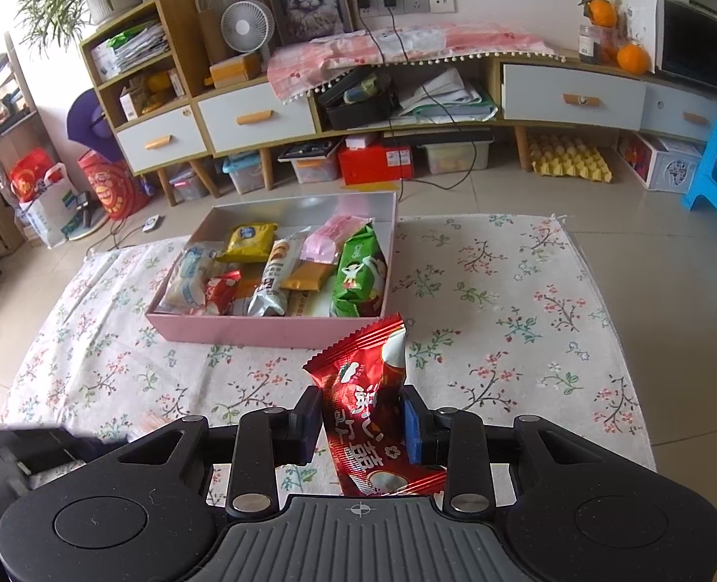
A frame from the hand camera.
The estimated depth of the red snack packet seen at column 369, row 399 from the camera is 11 centimeters.
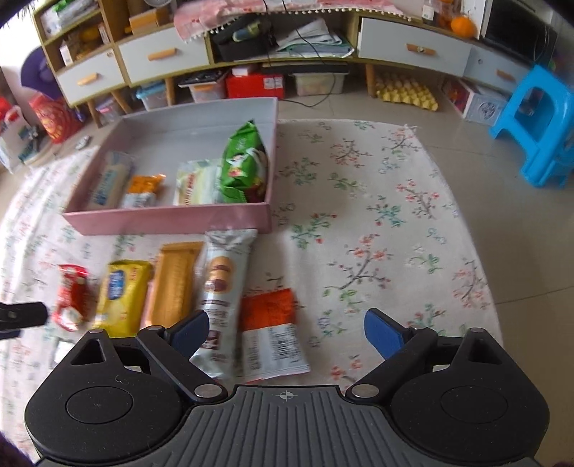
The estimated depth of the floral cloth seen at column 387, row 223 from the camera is 25 centimeters.
